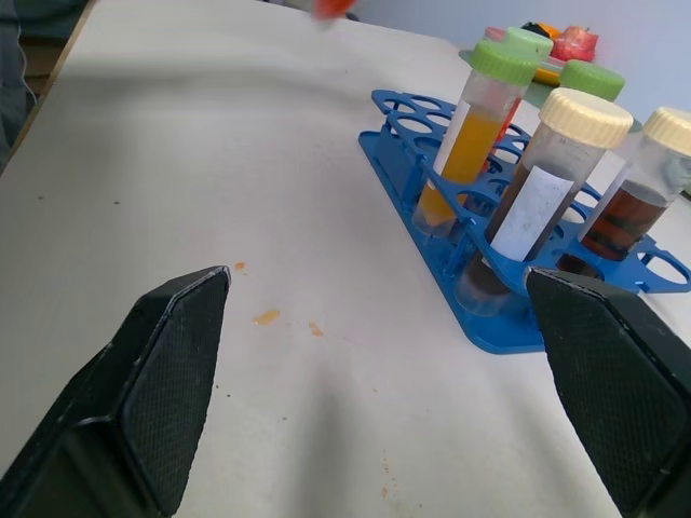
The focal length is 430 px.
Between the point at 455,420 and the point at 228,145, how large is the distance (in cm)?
25.4

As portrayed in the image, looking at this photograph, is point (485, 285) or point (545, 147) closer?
point (545, 147)

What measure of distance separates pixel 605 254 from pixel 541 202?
0.211 feet

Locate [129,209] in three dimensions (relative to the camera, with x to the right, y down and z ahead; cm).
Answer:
(-12.2, -2.9, 24.3)

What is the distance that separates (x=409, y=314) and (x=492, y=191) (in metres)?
0.099

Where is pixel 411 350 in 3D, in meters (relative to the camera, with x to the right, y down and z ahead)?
(0.035, 0.044, 0.208)

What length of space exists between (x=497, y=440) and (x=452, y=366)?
0.039 m

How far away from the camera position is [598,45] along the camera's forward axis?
2.341ft

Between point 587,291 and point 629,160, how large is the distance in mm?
179

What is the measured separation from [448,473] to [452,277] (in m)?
0.115

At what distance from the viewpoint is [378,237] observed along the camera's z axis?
27.7 cm

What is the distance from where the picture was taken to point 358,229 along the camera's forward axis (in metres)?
0.280

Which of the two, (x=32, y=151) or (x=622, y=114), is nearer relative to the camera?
(x=622, y=114)

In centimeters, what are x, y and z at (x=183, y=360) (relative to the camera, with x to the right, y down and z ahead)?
(-2.7, 1.7, 7.2)

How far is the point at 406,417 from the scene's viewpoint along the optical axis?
178mm

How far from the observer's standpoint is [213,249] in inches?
9.15

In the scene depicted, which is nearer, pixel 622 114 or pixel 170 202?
pixel 622 114

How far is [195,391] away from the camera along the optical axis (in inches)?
3.09

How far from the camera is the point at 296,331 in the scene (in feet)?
0.658

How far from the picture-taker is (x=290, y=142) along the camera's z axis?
35.3 centimetres

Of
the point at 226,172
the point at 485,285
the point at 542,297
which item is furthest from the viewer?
the point at 226,172

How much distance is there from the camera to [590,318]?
0.076 meters

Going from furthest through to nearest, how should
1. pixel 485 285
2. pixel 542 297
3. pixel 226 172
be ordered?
pixel 226 172, pixel 485 285, pixel 542 297
